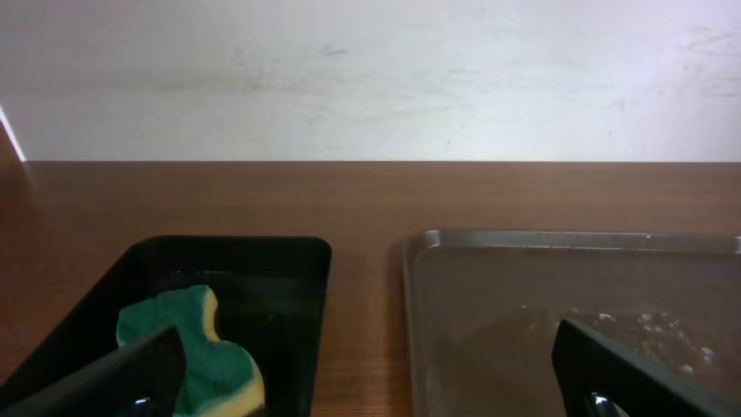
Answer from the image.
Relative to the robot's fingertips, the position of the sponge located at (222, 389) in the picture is lower.
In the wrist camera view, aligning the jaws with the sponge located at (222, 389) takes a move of 92 mm to the left and 130 mm down.
